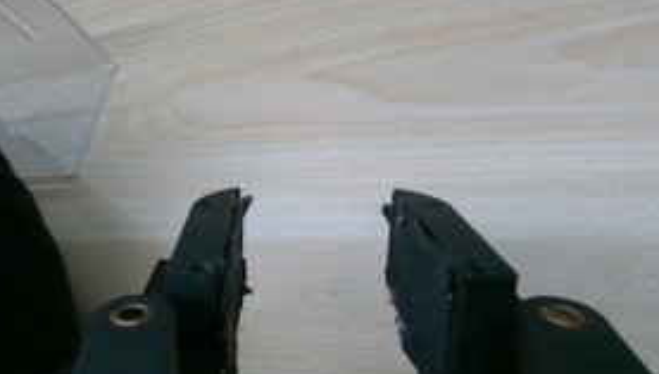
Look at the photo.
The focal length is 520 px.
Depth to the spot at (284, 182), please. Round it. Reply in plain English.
That's 19 centimetres.

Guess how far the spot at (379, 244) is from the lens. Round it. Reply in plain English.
About 16 centimetres.

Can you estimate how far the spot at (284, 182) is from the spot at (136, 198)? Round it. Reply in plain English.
That's roughly 7 centimetres.

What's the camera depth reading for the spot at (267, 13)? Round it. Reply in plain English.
The spot at (267, 13) sits about 24 centimetres away.

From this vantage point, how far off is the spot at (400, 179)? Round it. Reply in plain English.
About 17 centimetres from the camera.

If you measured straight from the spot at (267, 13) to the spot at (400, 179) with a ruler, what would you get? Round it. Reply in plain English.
Somewhere around 11 centimetres.

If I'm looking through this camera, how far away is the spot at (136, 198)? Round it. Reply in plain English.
Close to 21 centimetres.

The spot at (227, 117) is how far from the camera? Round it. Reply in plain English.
Roughly 21 centimetres from the viewpoint.

